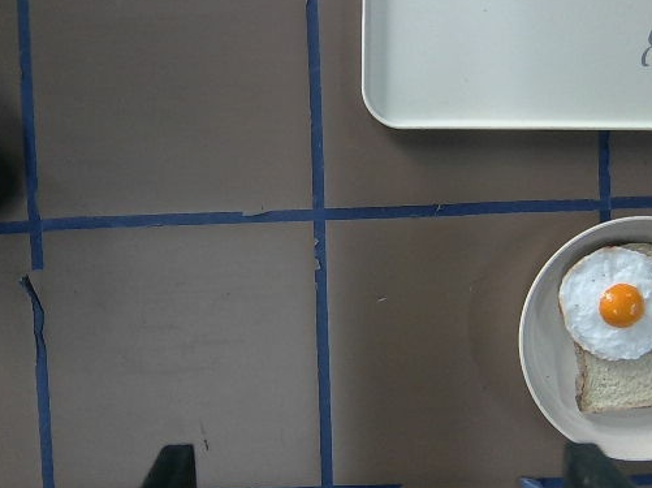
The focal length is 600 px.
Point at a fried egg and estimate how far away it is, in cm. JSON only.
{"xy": [614, 293], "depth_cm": 47.9}
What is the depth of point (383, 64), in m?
0.501
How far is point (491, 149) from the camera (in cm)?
50.5
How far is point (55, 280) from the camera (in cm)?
51.4
